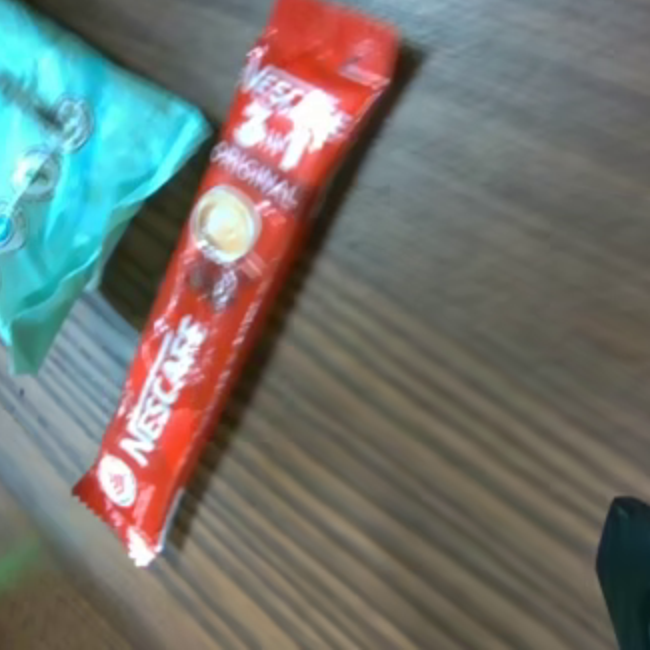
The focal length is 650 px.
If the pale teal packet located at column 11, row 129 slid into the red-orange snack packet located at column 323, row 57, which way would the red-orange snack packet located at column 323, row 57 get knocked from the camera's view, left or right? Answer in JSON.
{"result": "right"}

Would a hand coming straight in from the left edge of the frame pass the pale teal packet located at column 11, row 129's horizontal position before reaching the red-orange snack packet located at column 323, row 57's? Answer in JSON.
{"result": "yes"}

